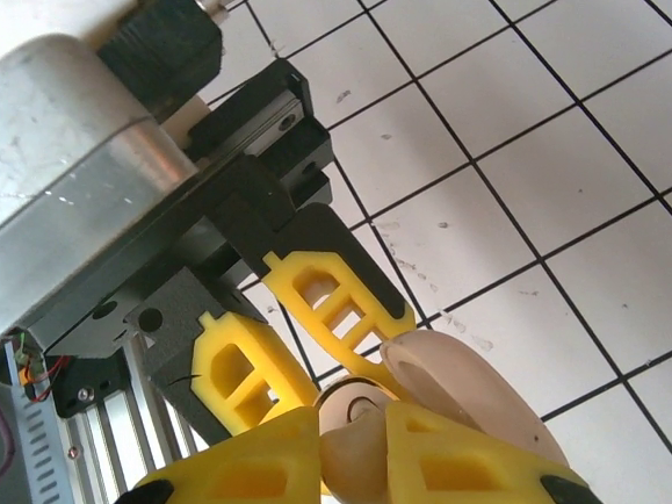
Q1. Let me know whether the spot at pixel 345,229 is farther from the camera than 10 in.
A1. Nope.

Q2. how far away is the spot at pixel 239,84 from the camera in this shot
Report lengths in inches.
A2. I'd estimate 18.6 in.

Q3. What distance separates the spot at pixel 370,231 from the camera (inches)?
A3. Depth: 15.4 in.

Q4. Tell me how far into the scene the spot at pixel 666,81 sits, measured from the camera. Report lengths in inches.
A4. Roughly 14.5 in.

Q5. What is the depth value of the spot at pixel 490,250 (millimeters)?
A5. It's roughly 362 mm from the lens.

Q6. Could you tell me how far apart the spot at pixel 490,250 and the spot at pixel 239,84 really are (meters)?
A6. approx 0.300 m

